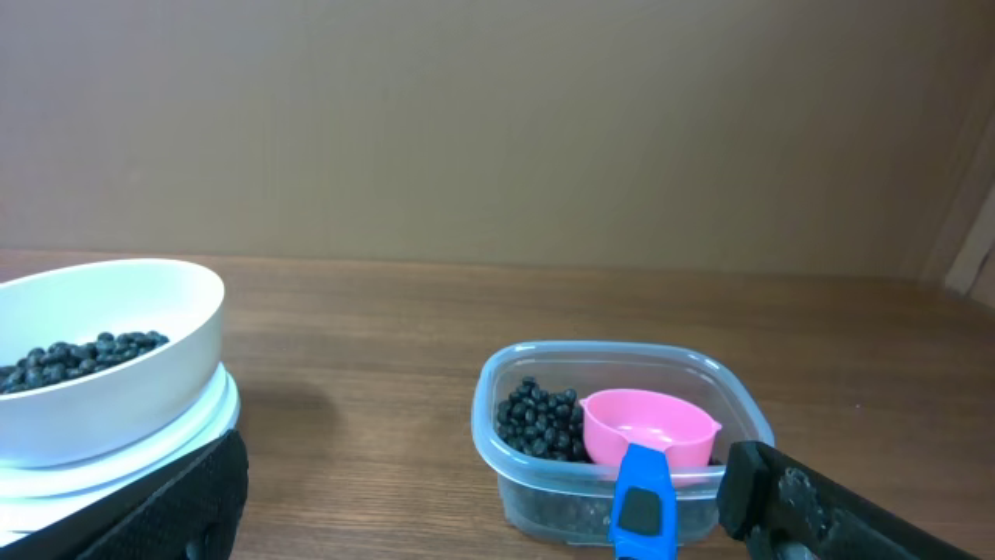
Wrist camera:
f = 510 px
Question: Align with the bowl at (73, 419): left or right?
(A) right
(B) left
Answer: (B) left

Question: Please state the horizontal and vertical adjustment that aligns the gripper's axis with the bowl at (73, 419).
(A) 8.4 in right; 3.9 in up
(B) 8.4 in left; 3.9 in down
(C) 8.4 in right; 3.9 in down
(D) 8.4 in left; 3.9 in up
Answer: (B) 8.4 in left; 3.9 in down

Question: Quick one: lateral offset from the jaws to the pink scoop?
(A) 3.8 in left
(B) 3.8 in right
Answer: (B) 3.8 in right

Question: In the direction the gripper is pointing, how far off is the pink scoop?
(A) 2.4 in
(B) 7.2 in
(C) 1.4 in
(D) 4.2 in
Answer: (B) 7.2 in

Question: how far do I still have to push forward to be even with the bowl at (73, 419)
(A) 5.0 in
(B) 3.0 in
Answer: (A) 5.0 in

